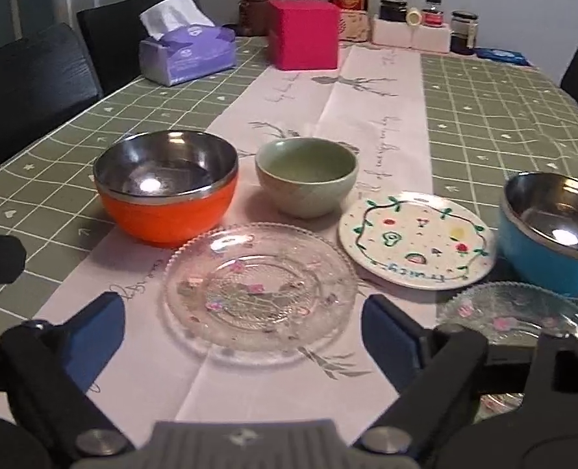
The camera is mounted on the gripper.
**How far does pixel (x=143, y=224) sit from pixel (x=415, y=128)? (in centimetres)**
44 centimeters

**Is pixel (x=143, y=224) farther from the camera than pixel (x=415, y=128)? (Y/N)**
N

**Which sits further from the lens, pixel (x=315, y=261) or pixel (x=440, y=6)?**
pixel (x=440, y=6)

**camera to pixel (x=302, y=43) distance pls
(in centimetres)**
86 centimeters

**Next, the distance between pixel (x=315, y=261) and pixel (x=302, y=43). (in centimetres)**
58 centimeters

